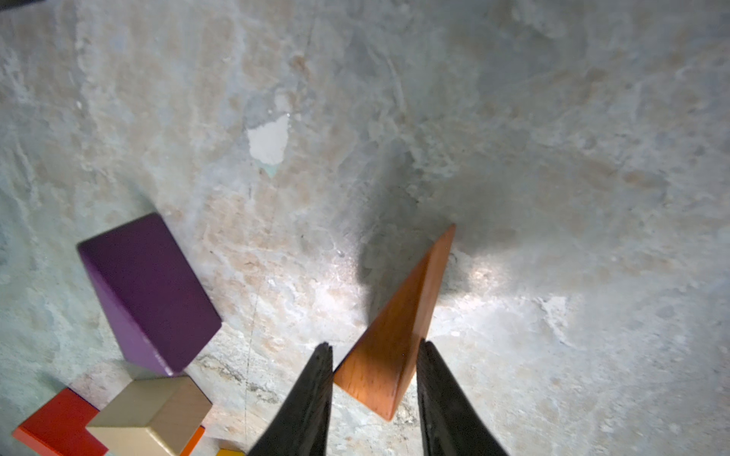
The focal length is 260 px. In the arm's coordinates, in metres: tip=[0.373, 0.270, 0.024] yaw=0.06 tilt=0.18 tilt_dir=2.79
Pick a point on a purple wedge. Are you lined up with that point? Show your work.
Purple wedge: at (145, 291)
Going straight down, the gripper lands at: (372, 371)
Offset right in the picture ≈ -0.094 m
Offset up in the picture ≈ 0.020 m
Picture right, in the arm's axes = (cos(yaw), sin(yaw)) = (cos(0.06), sin(0.06)) = (0.998, 0.060)
Picture up, in the arm's axes = (-sin(yaw), cos(yaw)) = (-0.060, 0.998)
Move = offset right × picture right + offset up × picture up = -0.094 × (0.998, 0.060) + 0.020 × (-0.060, 0.998) = (-0.095, 0.014) m
Goal = tip + move = (0.373, 0.270) + (-0.095, 0.014) = (0.278, 0.284) m
Distance to move = √((-0.095)² + 0.014²) = 0.096 m
Lined up (within 0.02 m)? 0.096 ≥ 0.02, so no
